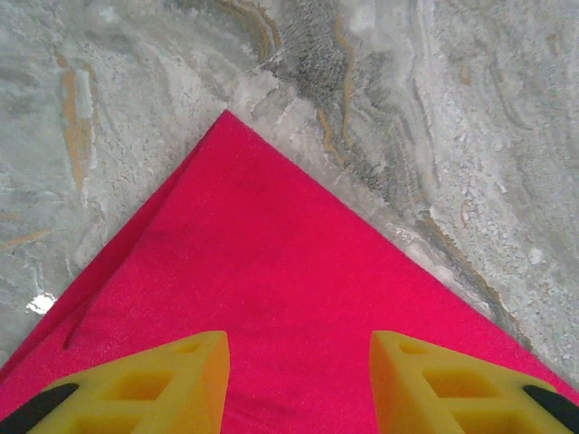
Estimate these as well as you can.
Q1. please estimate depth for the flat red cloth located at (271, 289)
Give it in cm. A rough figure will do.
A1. 17 cm

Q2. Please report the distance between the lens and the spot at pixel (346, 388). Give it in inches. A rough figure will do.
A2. 8 in

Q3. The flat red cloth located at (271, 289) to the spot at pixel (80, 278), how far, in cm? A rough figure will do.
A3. 8 cm

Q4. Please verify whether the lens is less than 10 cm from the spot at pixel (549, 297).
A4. no

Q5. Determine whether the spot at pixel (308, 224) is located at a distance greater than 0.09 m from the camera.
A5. yes

